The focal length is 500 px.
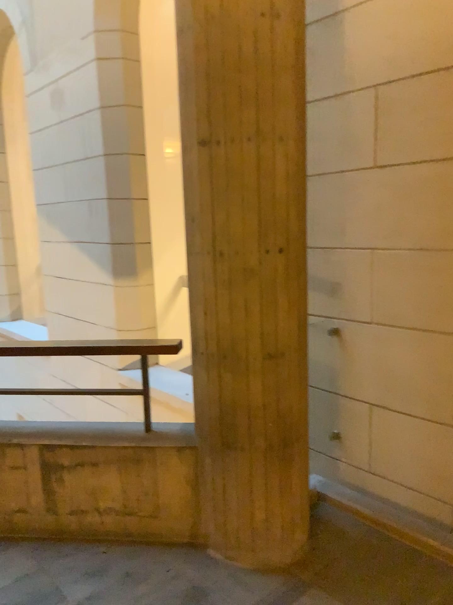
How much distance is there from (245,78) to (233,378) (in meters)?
1.16

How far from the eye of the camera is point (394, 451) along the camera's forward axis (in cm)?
258

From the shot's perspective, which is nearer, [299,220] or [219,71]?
[219,71]

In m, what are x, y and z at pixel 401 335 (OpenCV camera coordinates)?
(0.87, 0.20, 2.47)

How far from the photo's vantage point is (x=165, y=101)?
14.9 feet

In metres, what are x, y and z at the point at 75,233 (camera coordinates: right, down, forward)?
(-1.49, -0.61, 4.97)

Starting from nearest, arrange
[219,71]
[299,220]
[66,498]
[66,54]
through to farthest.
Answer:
[219,71] → [299,220] → [66,498] → [66,54]

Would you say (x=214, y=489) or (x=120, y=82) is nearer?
(x=214, y=489)

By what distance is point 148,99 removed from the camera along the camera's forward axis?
4570 millimetres

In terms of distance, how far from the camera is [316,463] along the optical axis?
2.94m

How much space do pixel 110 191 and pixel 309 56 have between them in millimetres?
2376

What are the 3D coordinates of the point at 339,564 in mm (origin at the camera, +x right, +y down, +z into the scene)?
(490, 1151, 2146)

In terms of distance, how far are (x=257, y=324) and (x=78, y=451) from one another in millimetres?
1091

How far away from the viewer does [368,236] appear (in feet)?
8.32

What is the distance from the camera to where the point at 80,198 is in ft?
15.9

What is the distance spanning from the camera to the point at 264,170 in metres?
1.93

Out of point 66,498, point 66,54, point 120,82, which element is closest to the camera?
point 66,498

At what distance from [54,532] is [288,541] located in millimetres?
1139

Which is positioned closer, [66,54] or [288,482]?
[288,482]

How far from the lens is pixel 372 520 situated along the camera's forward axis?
7.86 feet

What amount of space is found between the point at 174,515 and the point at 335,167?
75.2 inches

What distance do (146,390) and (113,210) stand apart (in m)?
2.23

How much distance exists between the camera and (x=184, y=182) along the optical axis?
2.09m
